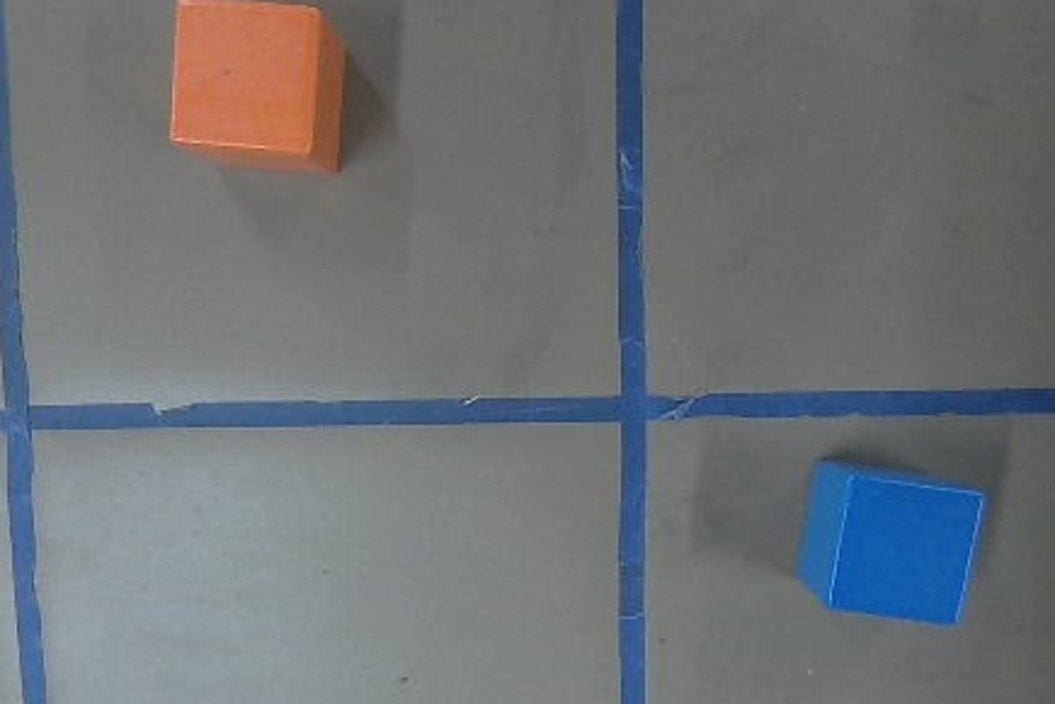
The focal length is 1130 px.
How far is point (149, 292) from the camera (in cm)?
44.0
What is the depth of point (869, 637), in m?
0.452
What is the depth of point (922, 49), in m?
0.419
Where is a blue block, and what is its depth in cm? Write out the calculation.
Position in the image: (891, 537)
Edge pixels: (806, 530), (972, 556)
Span in the image = √((972 − 806)² + (556 − 530)²) = 168 px
Real span ≈ 6.0 cm
Depth = focal length × real span / span in the image = 1130 × 6.0 / 168 = 40.4 cm
